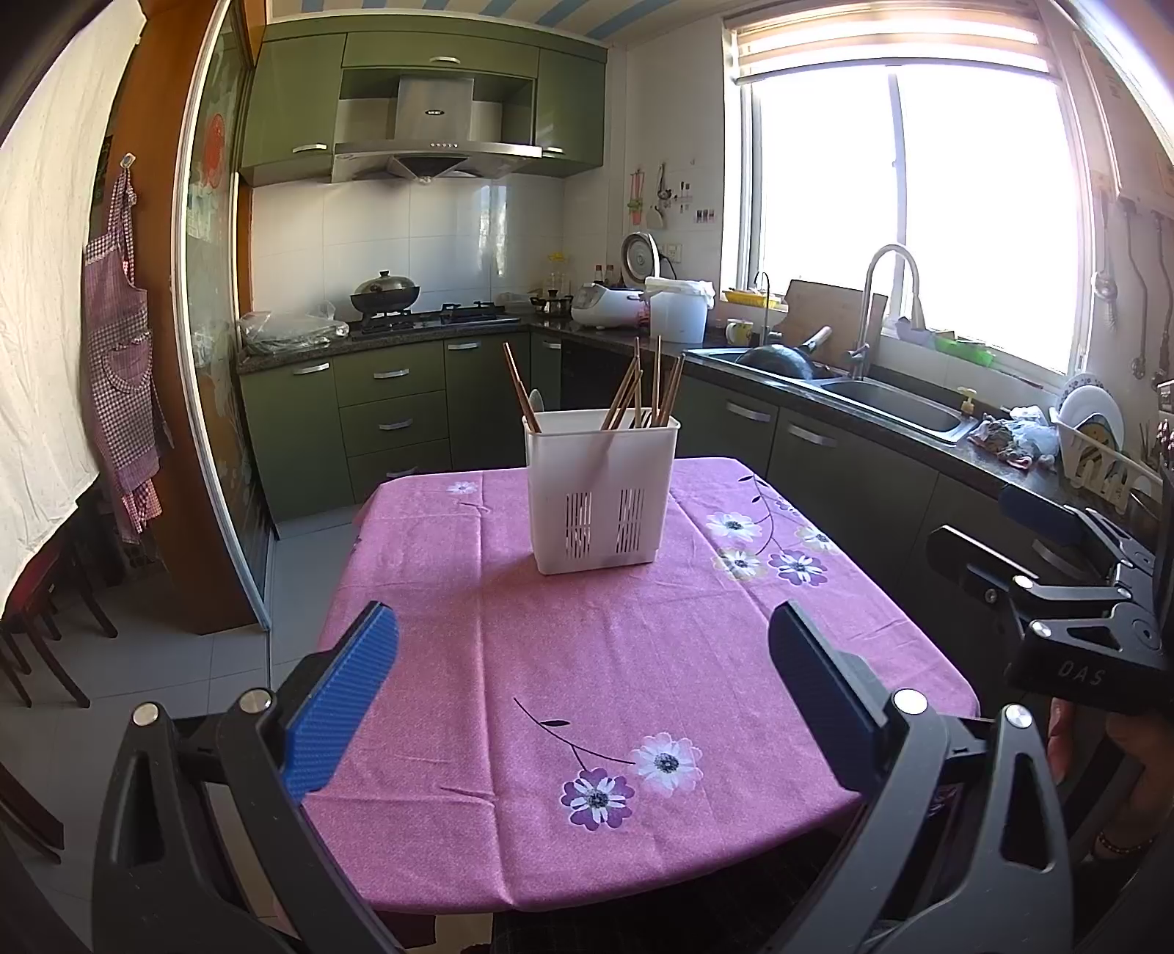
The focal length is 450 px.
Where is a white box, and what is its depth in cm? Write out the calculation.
Position in the image: (602, 496)
Endpoints: (600, 410), (610, 566)
Span in pixels = sqrt((610 - 600)^2 + (566 - 410)^2) = 156 px
Physical span ≈ 16.4 cm
Distance = focal length * physical span / span in pixels = 450 * 16.4 / 156 = 47.3 cm
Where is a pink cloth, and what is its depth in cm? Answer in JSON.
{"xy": [632, 661], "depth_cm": 36.1}
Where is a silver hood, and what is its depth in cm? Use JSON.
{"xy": [434, 144], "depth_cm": 143.1}
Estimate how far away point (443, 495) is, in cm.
61.5
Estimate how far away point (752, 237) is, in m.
1.582
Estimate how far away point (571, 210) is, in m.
2.220
